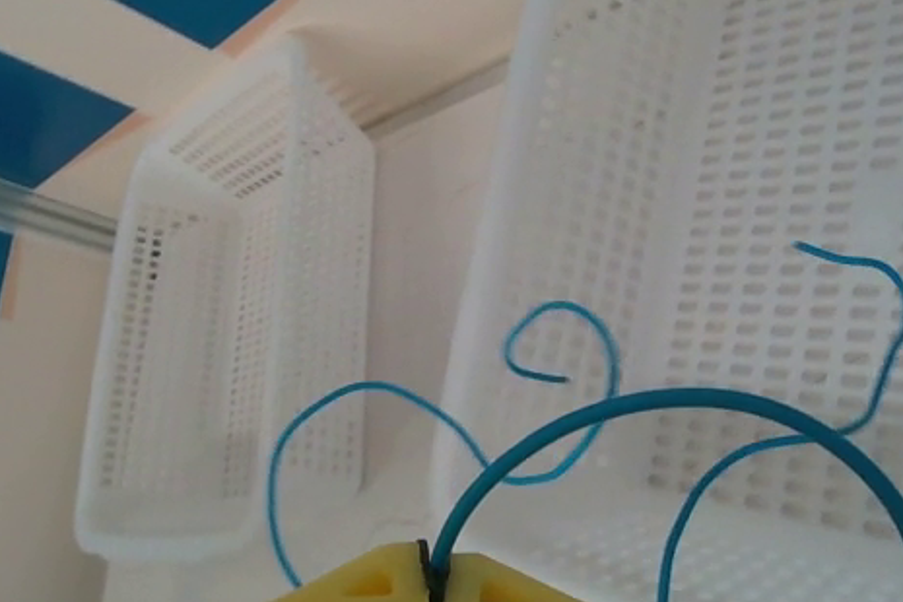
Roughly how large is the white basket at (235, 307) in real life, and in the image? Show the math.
Real size ≈ 34.2 cm
Edge pixels: (201, 558), (276, 47)
Size in pixels = sqrt((276 - 201)^2 + (558 - 47)^2) = 516 px
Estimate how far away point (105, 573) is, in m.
0.78
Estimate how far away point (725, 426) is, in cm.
34.4
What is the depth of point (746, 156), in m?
0.37
